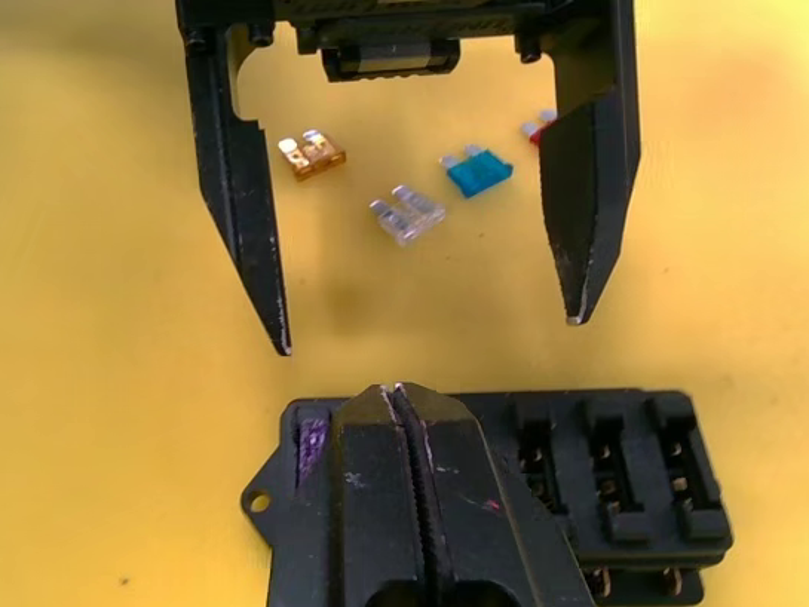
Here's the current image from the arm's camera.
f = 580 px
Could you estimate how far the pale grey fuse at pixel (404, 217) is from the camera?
~18.3 cm
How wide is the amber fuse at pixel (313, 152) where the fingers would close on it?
~1.7 cm
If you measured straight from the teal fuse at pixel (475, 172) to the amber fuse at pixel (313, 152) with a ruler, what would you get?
~5.4 cm
